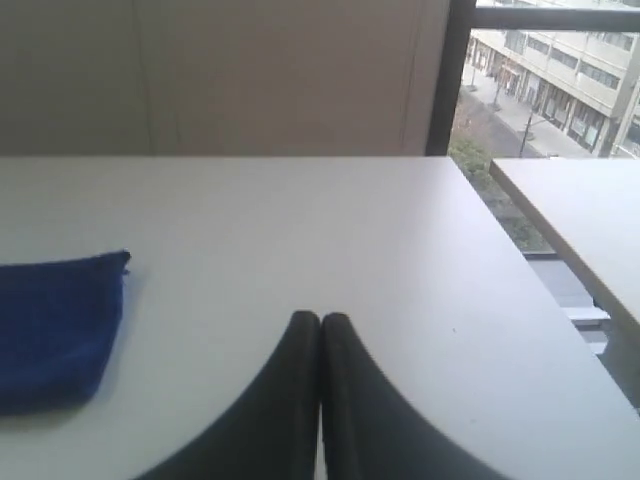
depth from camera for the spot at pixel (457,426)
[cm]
Roughly 34.9 cm from the viewpoint.

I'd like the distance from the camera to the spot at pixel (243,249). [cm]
53.1 cm.

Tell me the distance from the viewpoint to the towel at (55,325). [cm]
41.7 cm, roughly.

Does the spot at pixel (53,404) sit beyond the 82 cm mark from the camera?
No

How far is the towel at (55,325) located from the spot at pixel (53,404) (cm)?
About 8.2 cm, straight-line.

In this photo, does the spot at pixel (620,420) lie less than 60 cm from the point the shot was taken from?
Yes

